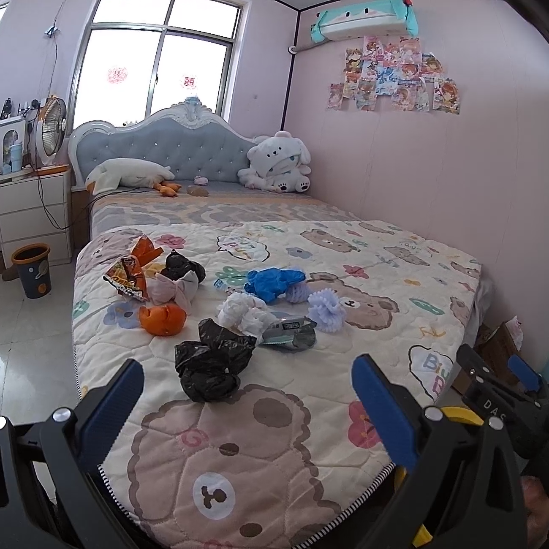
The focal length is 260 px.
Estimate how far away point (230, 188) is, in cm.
200.4
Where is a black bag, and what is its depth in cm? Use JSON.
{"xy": [211, 363], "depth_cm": 24.9}
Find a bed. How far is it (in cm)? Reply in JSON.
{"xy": [331, 262], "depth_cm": 75.2}
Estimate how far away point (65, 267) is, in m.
1.579
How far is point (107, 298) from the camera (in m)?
0.399
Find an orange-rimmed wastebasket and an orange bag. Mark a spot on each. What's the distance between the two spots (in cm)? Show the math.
Orange-rimmed wastebasket: pixel (32, 270), depth ≈ 112.1 cm
Orange bag: pixel (162, 318), depth ≈ 33.4 cm
Offset across the image ≈ 114.3 cm
Depth offset = 112.1 − 33.4 = 78.7 cm
Distance = √(offset across the image² + depth offset²) = √(114.3² + 78.7²) = 138.8 cm
